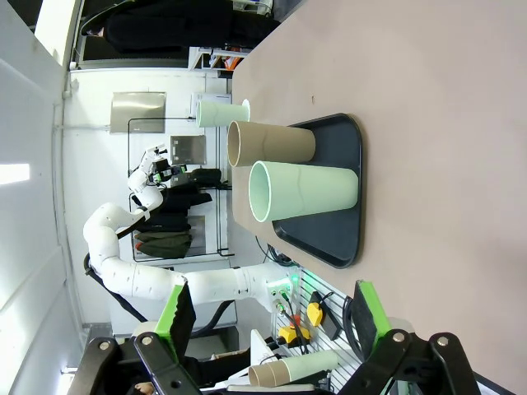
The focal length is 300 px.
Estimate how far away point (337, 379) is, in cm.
76.9
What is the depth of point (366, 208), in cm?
44.3
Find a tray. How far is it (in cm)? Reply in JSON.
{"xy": [328, 236], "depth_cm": 54.8}
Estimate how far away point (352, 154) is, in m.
0.467
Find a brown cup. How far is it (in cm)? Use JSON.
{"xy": [253, 141], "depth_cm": 50.8}
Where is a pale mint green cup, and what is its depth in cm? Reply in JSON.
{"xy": [284, 189], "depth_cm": 39.2}
